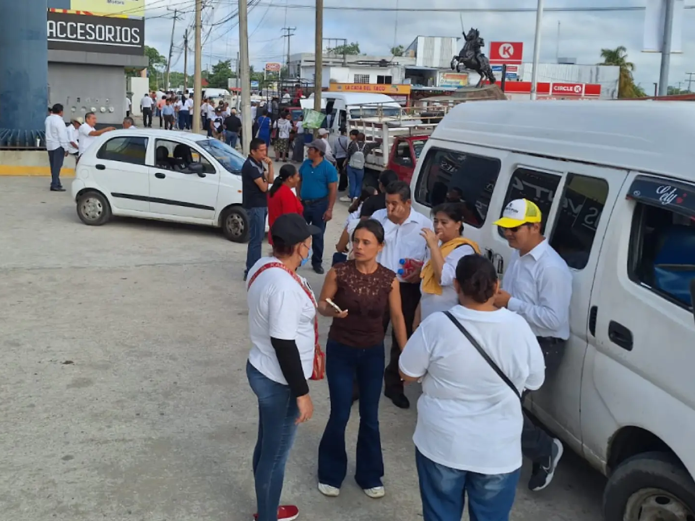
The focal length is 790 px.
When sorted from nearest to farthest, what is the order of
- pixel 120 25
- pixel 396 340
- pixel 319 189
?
pixel 396 340 → pixel 319 189 → pixel 120 25

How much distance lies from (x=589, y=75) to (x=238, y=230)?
188ft

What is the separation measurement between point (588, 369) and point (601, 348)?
0.54 feet

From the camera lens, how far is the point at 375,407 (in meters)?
4.43

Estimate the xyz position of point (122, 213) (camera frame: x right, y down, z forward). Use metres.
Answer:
(-3.54, -0.73, 12.30)

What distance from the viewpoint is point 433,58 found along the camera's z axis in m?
74.3

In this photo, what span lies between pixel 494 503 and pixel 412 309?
8.24 ft

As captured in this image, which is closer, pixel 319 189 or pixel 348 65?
pixel 319 189

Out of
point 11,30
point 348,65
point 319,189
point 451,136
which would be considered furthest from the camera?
point 348,65

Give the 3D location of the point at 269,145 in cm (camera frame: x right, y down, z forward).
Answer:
(-286, -424, 2891)

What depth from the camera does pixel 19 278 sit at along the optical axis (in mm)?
9016

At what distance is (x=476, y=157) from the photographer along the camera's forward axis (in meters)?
6.01

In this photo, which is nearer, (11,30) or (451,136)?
(451,136)

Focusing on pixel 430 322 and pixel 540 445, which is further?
pixel 540 445

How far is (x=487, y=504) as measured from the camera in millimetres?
3356

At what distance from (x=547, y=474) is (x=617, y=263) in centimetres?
130

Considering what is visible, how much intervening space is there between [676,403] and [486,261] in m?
1.03

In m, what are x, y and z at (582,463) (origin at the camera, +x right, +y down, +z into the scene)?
(1.49, 1.28, 5.07)

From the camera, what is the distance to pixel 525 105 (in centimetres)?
554

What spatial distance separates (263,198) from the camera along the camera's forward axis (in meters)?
9.19

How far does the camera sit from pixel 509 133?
5.52 metres

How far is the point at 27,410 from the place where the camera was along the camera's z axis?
5400 millimetres

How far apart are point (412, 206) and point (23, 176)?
48.6 ft
